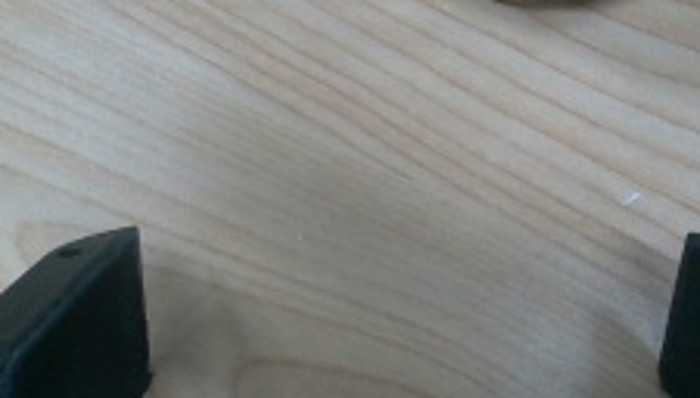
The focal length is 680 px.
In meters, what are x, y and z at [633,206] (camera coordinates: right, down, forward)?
(0.048, 0.001, 0.116)

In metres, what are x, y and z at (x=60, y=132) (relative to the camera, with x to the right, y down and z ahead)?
(-0.053, -0.012, 0.123)

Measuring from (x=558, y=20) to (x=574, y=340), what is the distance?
0.07 meters

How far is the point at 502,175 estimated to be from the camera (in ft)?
0.39

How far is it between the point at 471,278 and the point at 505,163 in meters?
0.02

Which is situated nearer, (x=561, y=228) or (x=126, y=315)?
(x=126, y=315)

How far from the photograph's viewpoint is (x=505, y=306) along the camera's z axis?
10.6 cm

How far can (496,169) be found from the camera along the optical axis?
12.0 cm

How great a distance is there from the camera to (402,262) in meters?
0.11

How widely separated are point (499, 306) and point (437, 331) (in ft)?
0.04

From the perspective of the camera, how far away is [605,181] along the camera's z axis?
11.9cm

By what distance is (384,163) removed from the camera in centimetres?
12.0

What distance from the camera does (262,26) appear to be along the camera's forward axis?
0.449 feet

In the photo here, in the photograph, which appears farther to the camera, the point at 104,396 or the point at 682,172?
the point at 682,172

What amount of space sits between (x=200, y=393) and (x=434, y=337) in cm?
3.6

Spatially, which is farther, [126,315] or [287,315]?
[287,315]

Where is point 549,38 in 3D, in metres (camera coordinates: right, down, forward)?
(0.039, -0.031, 0.136)

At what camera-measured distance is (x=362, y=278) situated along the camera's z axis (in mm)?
108

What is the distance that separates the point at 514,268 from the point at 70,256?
0.221ft

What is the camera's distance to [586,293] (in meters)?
0.11

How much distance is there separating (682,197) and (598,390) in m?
0.04
